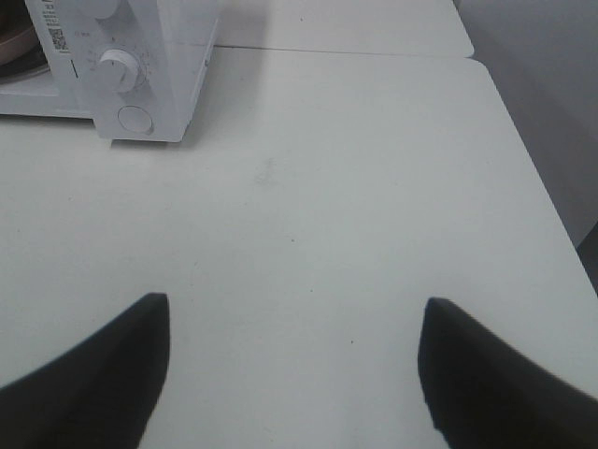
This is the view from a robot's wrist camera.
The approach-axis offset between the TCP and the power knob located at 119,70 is 13.8 inches.
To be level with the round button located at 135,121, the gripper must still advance 15.5 inches.
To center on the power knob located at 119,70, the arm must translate left.
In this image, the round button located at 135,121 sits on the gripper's left.
